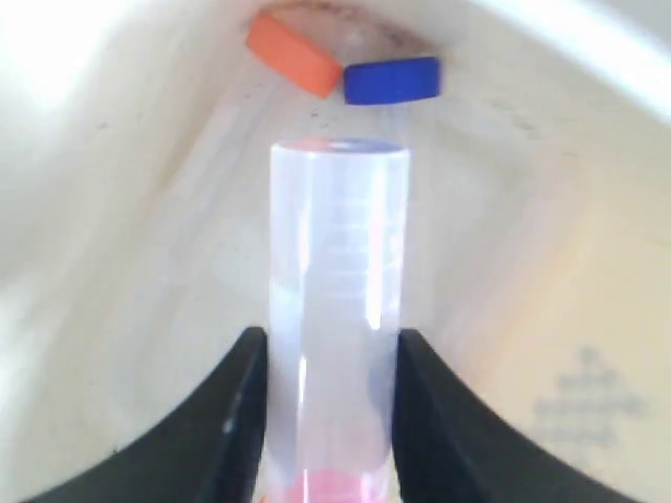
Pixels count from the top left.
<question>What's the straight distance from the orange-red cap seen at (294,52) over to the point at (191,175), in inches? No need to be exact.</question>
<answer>3 in.</answer>
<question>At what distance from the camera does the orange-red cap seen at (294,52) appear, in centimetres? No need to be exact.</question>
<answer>17 cm.</answer>
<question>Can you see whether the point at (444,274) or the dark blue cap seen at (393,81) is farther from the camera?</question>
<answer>The point at (444,274).</answer>
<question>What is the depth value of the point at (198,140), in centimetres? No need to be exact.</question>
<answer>20 cm.</answer>
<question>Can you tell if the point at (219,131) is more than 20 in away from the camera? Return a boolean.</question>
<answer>False</answer>
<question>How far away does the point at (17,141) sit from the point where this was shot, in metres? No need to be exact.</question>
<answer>0.20 m.</answer>
